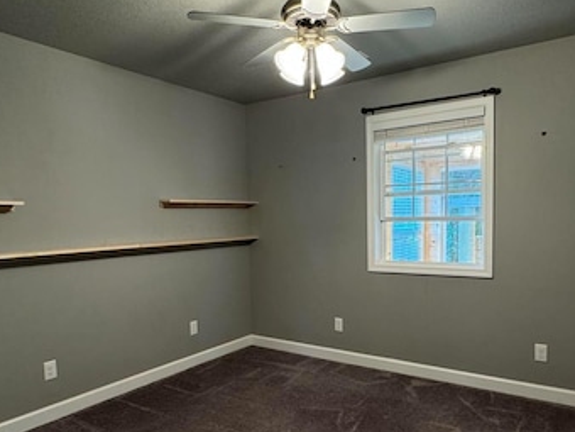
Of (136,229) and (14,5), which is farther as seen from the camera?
(136,229)

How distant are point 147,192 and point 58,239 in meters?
0.77

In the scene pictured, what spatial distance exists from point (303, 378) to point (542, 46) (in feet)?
9.51

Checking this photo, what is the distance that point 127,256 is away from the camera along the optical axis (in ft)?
10.8

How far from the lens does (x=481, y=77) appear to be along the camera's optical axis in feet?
9.91

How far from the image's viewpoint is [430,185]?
10.8 ft

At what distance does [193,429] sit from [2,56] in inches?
98.2

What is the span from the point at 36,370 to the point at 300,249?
2.21 metres

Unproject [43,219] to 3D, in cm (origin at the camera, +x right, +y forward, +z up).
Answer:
(-156, 285, -4)

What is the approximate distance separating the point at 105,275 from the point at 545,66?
3338mm

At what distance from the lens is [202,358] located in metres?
3.76

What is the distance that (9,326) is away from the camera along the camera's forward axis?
2.64 metres

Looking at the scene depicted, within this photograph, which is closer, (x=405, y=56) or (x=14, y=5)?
(x=14, y=5)

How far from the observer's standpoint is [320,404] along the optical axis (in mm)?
2836

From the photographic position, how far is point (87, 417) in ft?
9.17

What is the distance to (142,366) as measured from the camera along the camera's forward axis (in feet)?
10.9

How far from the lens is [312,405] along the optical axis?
2814mm

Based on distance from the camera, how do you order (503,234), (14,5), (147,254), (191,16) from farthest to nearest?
(147,254)
(503,234)
(14,5)
(191,16)

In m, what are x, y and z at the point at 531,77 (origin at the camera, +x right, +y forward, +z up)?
(1.63, 2.83, 0.90)

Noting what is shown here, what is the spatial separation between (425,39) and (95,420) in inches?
127

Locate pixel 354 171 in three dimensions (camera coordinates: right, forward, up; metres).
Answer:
(0.58, 3.62, 0.35)

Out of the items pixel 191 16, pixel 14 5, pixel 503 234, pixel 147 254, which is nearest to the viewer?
pixel 191 16

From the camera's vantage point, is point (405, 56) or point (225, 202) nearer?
point (405, 56)
